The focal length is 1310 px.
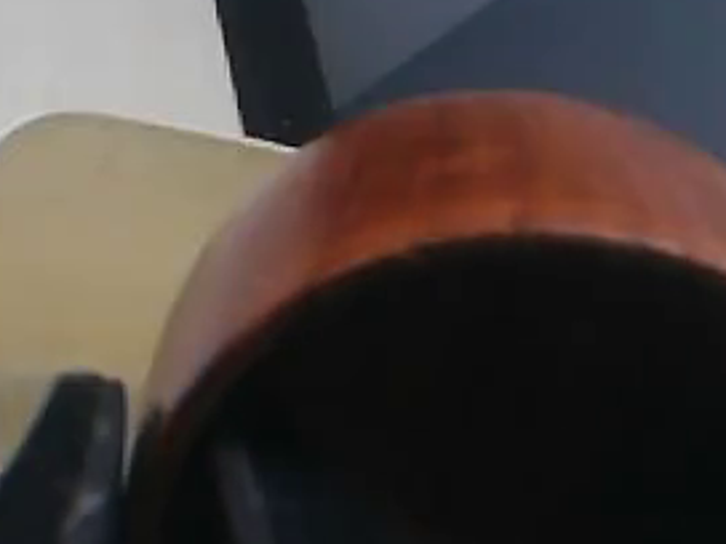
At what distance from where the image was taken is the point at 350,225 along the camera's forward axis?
0.340ft

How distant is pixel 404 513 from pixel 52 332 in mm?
317

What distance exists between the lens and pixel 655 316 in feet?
0.445

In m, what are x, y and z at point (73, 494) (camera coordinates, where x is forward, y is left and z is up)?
(0.093, 0.020, -0.016)

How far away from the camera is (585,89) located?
0.873 meters

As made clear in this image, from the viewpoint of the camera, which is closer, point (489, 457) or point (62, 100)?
point (489, 457)

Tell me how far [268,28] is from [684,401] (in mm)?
876

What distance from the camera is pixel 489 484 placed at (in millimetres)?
149

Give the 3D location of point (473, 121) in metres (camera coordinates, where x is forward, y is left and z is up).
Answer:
(0.115, -0.009, 0.013)

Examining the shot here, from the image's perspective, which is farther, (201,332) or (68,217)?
(68,217)

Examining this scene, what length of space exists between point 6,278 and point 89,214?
3.9 cm

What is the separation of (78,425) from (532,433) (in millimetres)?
59

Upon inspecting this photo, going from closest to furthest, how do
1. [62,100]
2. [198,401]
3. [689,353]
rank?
[198,401]
[689,353]
[62,100]

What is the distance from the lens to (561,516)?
0.491ft

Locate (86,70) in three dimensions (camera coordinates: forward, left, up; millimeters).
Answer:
(557, 119, 87)

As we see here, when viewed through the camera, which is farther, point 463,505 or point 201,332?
point 463,505

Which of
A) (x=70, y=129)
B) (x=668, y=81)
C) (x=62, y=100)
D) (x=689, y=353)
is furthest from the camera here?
(x=668, y=81)

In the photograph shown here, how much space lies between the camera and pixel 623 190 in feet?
0.349

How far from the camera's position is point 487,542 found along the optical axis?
15.2cm

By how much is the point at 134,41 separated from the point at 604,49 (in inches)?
14.92

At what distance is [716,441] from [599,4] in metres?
0.769

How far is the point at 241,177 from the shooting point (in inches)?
15.75

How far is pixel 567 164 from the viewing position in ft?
0.356
